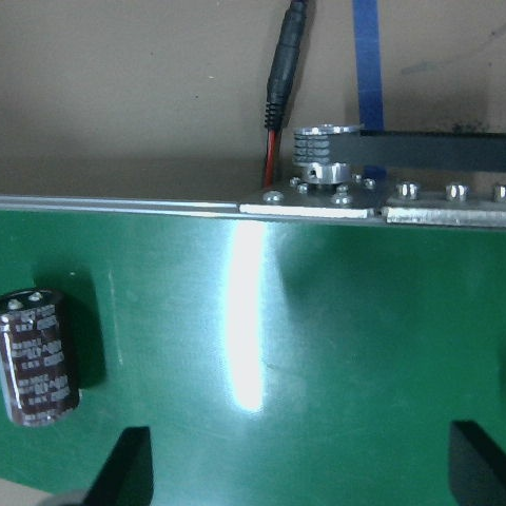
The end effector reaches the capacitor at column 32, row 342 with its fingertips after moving 105 mm left, 19 mm up and 40 mm forward.
